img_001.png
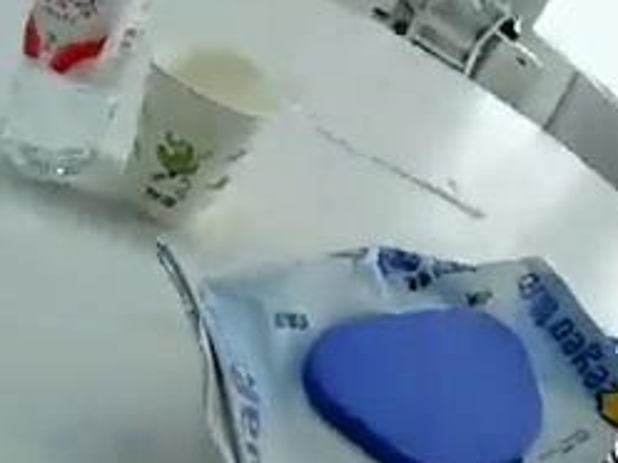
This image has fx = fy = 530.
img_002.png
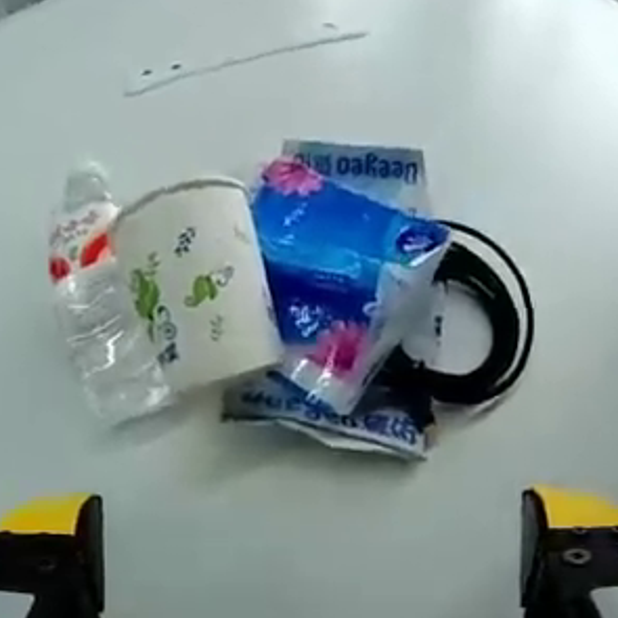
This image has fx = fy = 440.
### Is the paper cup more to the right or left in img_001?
left

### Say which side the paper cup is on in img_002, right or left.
left

